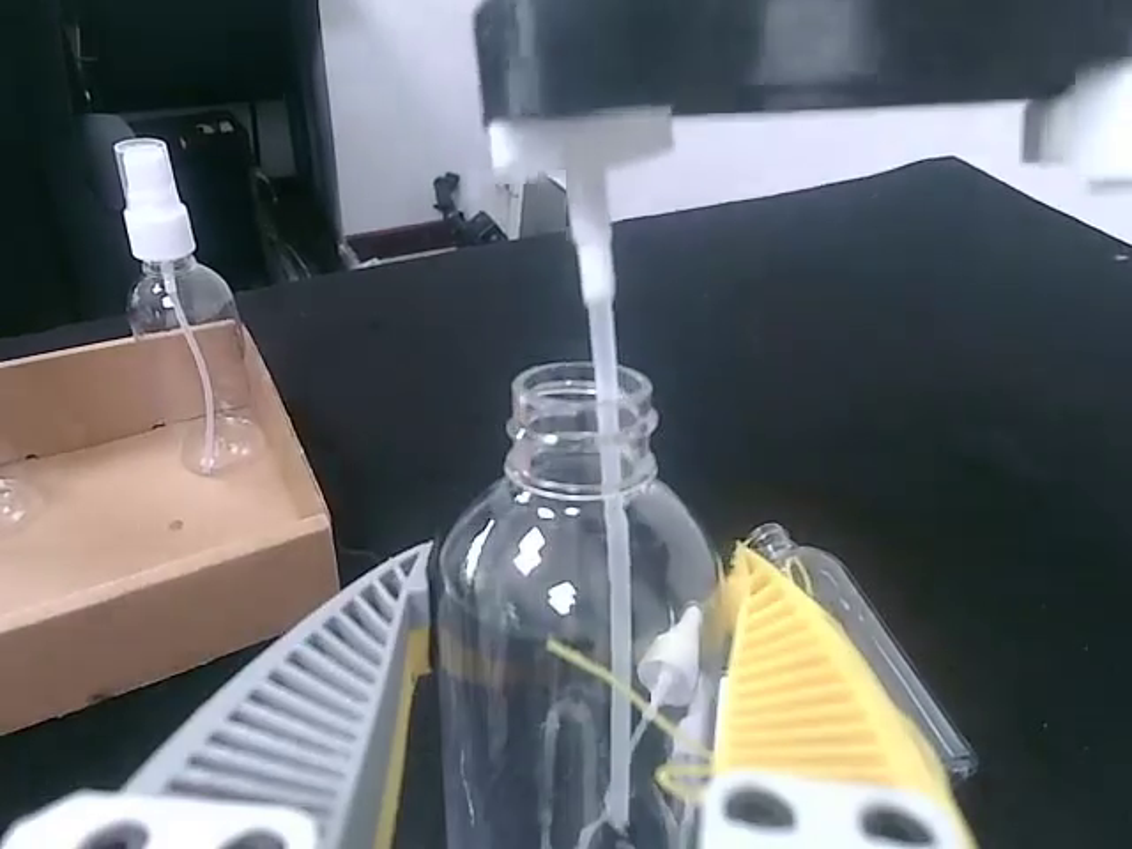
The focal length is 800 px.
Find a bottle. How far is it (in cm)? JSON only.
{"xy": [533, 770], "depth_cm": 11.6}
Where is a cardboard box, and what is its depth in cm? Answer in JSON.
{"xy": [115, 556], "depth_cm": 35.6}
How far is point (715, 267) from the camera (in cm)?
58.9
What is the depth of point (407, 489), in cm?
40.0
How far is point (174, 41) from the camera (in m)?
1.553
